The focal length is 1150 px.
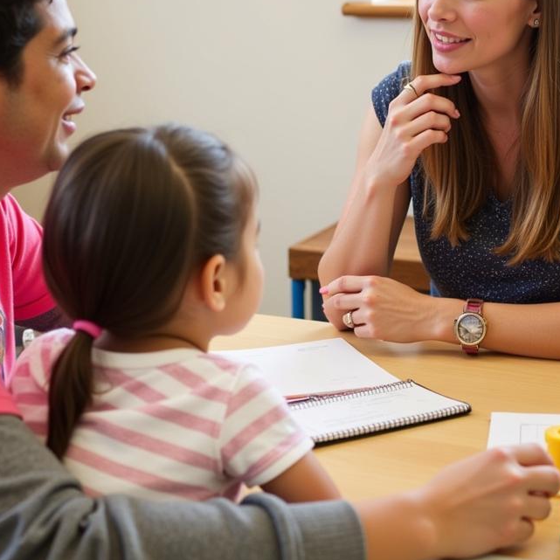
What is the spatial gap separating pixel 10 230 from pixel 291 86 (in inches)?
70.5

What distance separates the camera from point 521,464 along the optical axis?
3.60ft

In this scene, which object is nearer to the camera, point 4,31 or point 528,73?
point 4,31

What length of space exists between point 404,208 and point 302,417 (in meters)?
0.66

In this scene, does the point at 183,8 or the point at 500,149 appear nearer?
the point at 500,149

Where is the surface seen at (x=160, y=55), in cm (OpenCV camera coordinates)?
(-35, -66, 332)

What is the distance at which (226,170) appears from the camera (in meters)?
1.06

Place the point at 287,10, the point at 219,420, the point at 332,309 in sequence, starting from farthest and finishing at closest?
the point at 287,10
the point at 332,309
the point at 219,420

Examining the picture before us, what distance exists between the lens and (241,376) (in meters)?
1.03

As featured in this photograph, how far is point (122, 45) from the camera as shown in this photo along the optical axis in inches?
133

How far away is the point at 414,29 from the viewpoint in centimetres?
187

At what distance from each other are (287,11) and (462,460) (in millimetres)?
2220

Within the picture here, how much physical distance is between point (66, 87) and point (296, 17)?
196 centimetres

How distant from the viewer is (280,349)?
161cm

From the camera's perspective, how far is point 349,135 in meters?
3.12

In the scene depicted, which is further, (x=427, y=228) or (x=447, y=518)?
(x=427, y=228)

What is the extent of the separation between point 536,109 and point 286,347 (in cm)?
53

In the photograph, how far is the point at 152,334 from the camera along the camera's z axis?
107 cm

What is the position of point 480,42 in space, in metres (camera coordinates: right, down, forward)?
(0.31, -0.37, 1.76)

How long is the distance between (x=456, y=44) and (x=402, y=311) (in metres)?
0.45

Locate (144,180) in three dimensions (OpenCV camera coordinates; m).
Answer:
(-0.12, -0.09, 1.01)

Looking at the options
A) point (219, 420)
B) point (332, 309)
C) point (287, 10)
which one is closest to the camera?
point (219, 420)

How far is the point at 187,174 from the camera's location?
1032 millimetres
